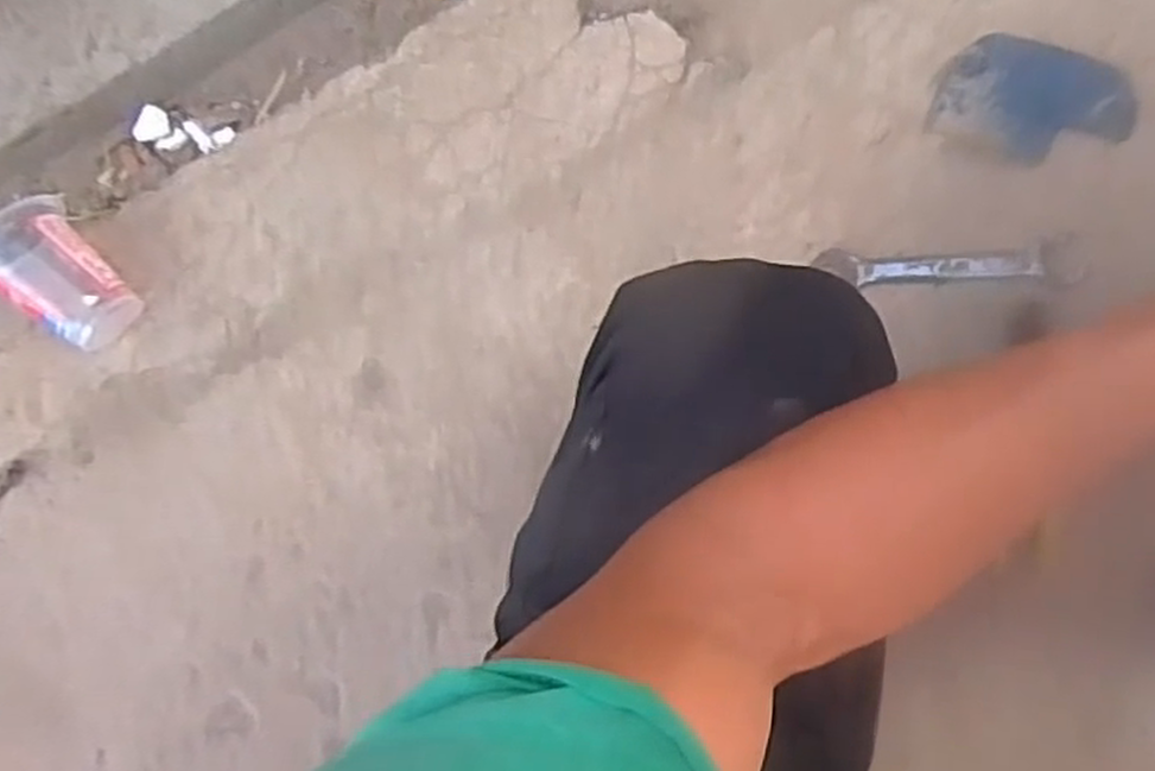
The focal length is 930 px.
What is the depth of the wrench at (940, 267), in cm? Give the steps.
Edges: (810, 265), (1063, 257)
Real span across the view: about 18.4 cm
Apparent span = sqrt((1063 - 810)^2 + (265 - 257)^2) = 253 px
Depth = focal length * real span / apparent span = 930 * 18.4 / 253 = 67.6 cm
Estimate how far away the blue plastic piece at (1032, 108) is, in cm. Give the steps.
Edges: (936, 77), (1135, 127)
Real span across the view: about 14.9 cm
Apparent span = sqrt((1135 - 936)^2 + (127 - 77)^2) = 205 px
Depth = focal length * real span / apparent span = 930 * 14.9 / 205 = 67.6 cm
